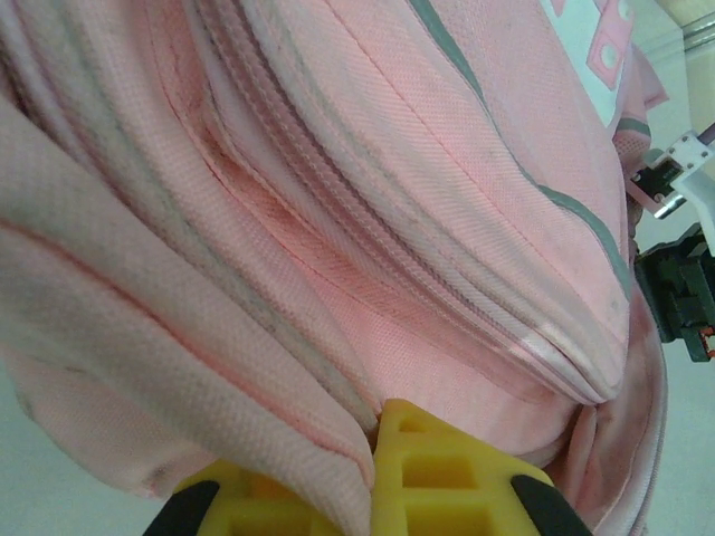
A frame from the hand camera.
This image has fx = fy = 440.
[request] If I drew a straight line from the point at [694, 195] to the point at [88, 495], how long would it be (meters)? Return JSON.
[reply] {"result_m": 0.339}
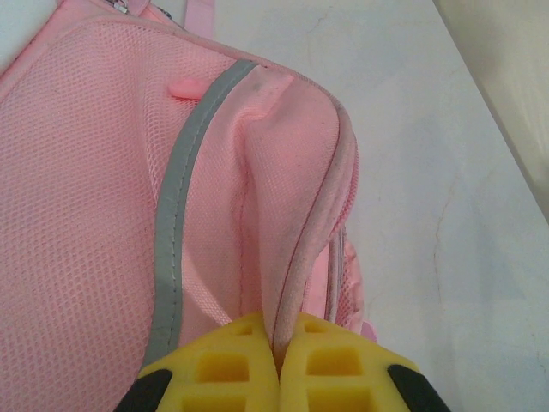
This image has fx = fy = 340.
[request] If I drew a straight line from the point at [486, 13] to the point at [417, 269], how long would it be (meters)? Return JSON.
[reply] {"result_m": 0.475}
